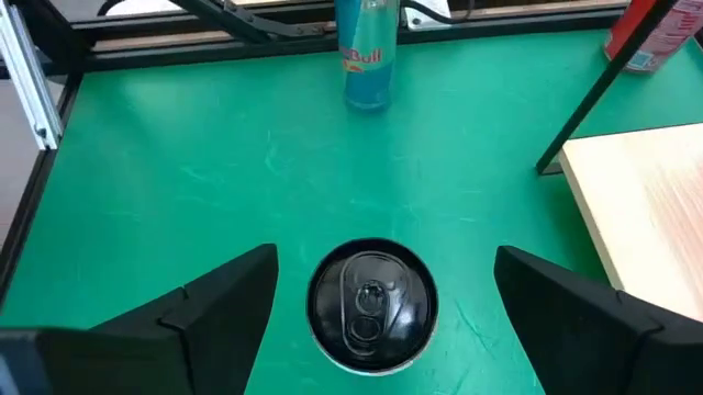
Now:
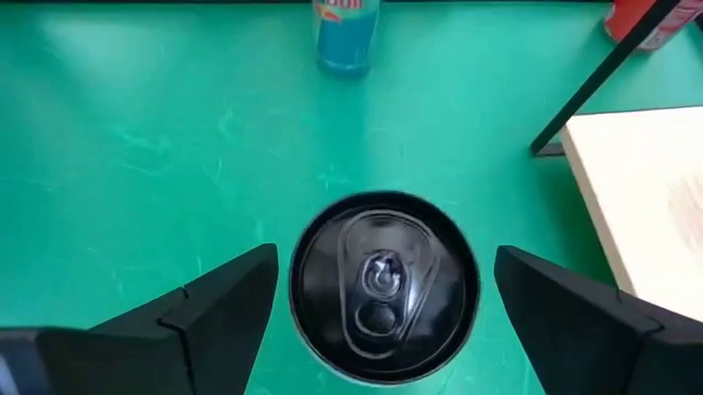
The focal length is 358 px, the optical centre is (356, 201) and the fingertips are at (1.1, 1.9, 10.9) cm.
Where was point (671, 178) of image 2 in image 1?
[659, 190]
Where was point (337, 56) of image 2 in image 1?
[362, 98]
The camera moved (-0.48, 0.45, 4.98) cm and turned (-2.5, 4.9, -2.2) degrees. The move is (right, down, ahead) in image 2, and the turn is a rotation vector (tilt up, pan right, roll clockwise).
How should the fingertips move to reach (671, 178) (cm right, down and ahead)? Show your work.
In image 1: (659, 190)
Lens distortion: small
Corrected for the turn = (659, 190) rotated by (2.5, -4.9, 2.2) degrees = (611, 186)
Parallax in x = 611 - 671 = -60 px
Pixels from centre = 611 - 356 = 255 px
Depth = (focal length · move right - pixels from centre · move ahead) / parallax = (358 · (-0.48) - 255 · 4.98) / (-60) = (-171.84 - 1269.9) / (-60) = -1441.74 / (-60) = 24.0 cm
Right of the camera ≈ 21.5 cm
Down from the camera ≈ -1.6 cm
Offset = (right, down, depth) - fingertips = (21.5, -1.6, 24.0) - (1.1, 1.9, 10.9) = (20.4, -3.5, 13.1) cm
Is that point where the fingertips would close? no
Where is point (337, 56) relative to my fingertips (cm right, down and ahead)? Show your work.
In image 1: (362, 98)
Lens distortion: small
Corrected for the turn = (362, 98) rotated by (2.5, -4.9, 2.2) degrees = (336, 80)
Parallax in y = 80 - 56 = 24 px
Pixels from centre = 80 - 201 = -121 px
Depth = (focal length · move down - pixels from centre · move ahead) / parallax = (358 · 0.45 - (-121) · 4.98) / 24 = (161.1 - (-602.58)) / 24 = 763.68 / 24 = 31.8 cm
Right of the camera = (x - centre x) · depth / focal length = (337 - 356) · 31.8 / 358 = -1.7 cm
Down from the camera = (y - centre y) · depth / focal length = (56 - 201) · 31.8 / 358 = -12.9 cm
Offset = (right, down, depth) - fingertips = (-1.7, -12.9, 31.8) - (1.1, 1.9, 10.9) = (-2.8, -14.8, 20.9) cm
Is that point where the fingertips would close? no
